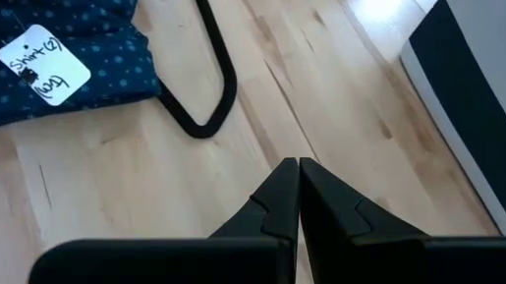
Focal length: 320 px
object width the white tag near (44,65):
3.5 centimeters
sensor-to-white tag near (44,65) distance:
22.2 centimeters
